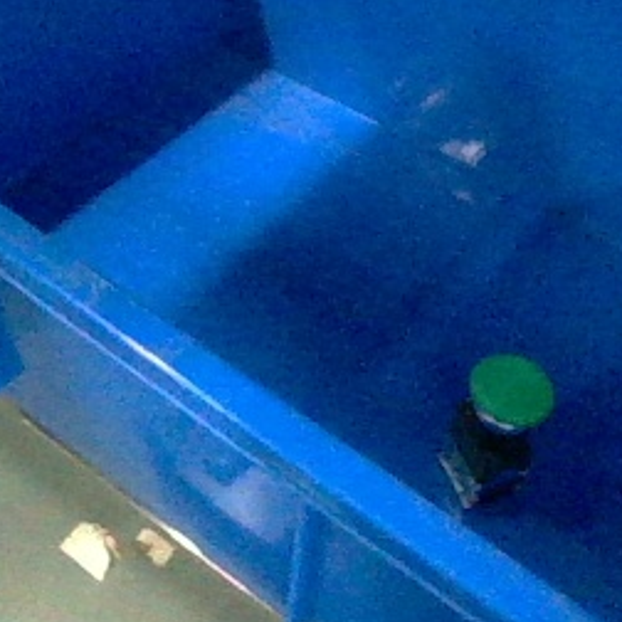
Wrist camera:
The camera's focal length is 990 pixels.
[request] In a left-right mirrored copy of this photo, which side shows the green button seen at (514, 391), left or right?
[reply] left
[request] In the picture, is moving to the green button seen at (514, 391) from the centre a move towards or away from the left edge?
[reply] away from
